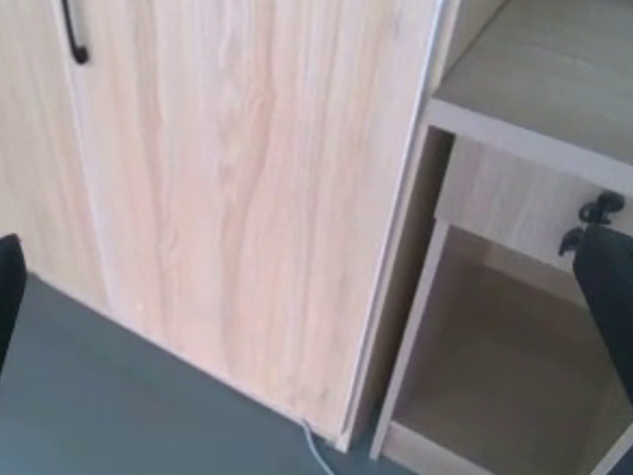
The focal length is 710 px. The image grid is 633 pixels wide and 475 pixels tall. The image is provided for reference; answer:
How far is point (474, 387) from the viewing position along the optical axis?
38.66 inches

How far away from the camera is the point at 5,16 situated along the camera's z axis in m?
0.763

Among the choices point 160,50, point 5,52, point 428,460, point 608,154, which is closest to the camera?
point 608,154

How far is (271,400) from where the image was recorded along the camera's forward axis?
0.970 m

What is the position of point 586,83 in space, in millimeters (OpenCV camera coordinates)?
(223, -127, 625)

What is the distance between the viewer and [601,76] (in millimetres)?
634

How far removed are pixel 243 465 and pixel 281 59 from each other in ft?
1.967

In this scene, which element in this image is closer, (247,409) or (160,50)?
(160,50)

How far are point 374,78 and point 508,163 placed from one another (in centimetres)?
13.0

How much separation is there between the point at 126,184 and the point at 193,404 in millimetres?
378

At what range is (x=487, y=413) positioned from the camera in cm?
96.0

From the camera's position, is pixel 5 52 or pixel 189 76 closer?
pixel 189 76

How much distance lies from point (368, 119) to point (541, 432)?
0.538 meters

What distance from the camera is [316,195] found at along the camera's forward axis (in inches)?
27.90

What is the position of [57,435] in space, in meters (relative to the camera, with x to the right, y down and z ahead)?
(-0.375, 0.289, 0.992)

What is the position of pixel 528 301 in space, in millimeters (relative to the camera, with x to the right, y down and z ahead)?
(313, 95, 1085)

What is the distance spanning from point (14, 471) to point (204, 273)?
41.6 centimetres

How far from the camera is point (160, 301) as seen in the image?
951 mm

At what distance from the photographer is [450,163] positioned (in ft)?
2.085

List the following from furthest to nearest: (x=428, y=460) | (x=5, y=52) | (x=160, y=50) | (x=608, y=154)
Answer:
(x=428, y=460), (x=5, y=52), (x=160, y=50), (x=608, y=154)

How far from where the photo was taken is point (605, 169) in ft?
1.850

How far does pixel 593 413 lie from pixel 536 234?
0.444 m

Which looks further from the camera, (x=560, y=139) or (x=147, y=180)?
(x=147, y=180)
